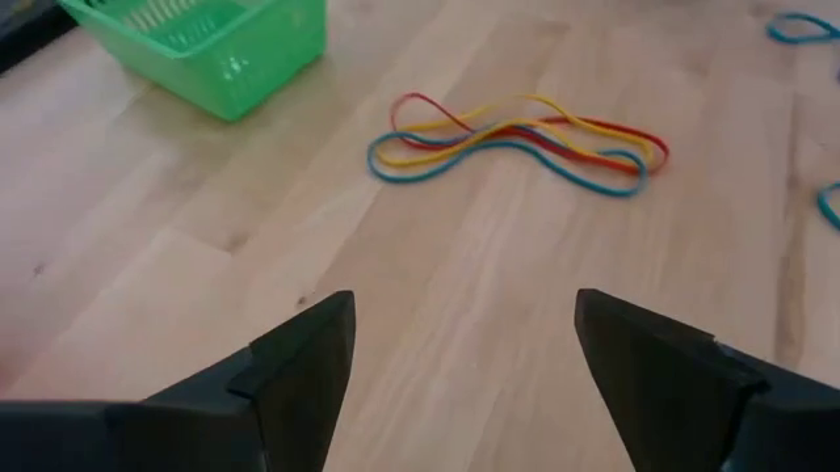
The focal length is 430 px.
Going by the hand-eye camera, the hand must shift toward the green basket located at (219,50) up.
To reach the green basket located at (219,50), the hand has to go left.
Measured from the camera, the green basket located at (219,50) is 217 mm away.
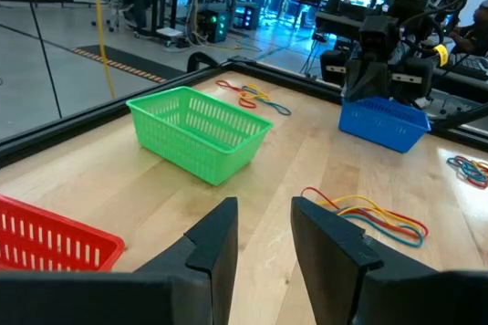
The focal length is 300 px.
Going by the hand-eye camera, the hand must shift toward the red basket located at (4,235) down.
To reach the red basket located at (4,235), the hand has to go left.
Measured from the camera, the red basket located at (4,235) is 203 mm away.
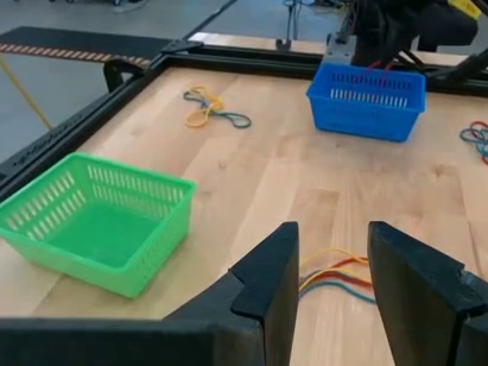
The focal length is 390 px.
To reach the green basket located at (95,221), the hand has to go left.
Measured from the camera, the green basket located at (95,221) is 400 mm away.
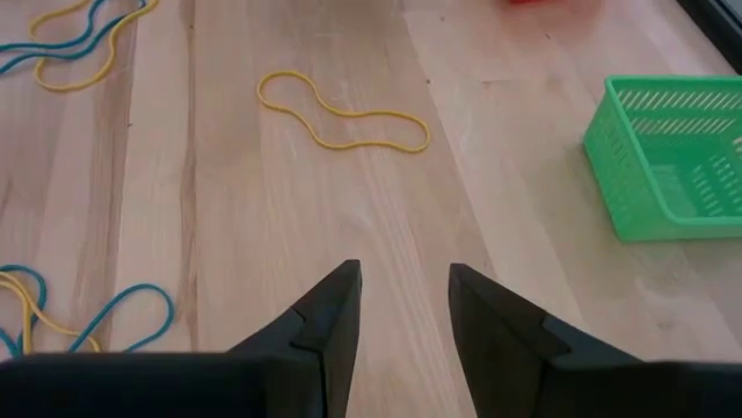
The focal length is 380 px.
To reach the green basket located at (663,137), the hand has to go right.
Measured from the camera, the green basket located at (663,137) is 301 mm away.
